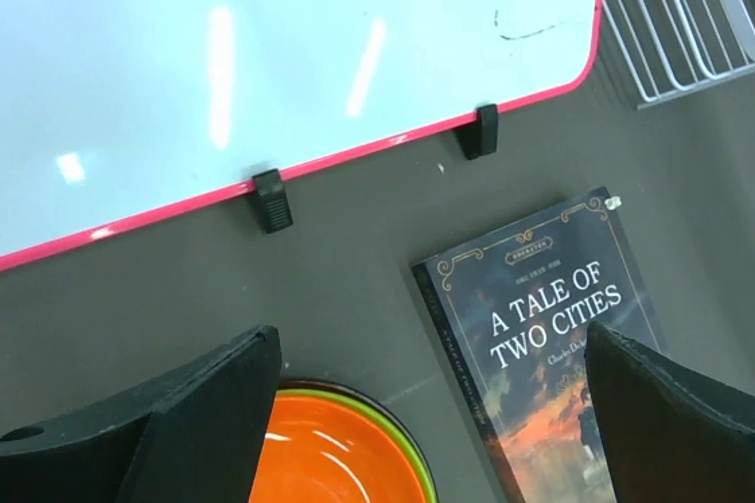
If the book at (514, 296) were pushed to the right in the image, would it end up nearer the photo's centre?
no
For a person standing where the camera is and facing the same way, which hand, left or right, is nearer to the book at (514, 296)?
right
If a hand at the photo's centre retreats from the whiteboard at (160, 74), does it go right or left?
right
